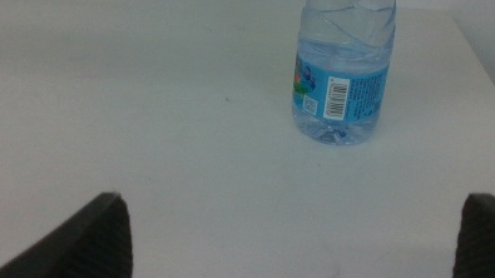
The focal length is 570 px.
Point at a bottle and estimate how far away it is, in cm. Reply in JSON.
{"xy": [345, 46], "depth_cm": 37.6}
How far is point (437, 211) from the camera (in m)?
0.364
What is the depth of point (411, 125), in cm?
44.6
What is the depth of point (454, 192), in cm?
38.1
